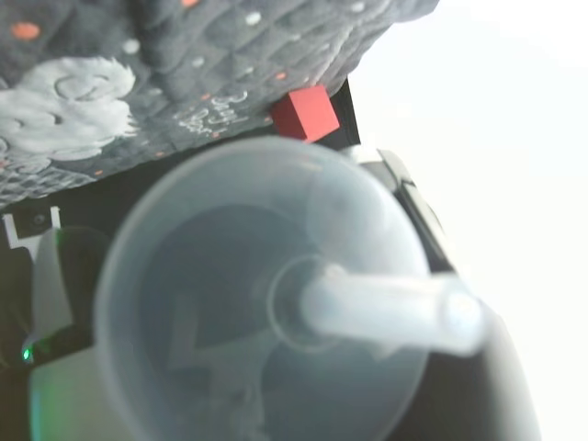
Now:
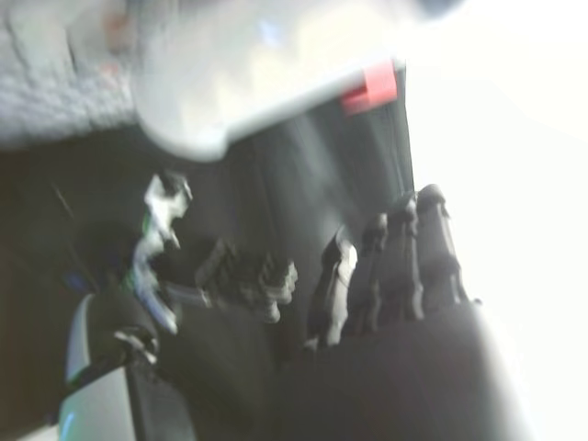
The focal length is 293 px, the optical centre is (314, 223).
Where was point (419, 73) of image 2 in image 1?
[367, 105]
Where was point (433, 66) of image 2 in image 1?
[379, 95]
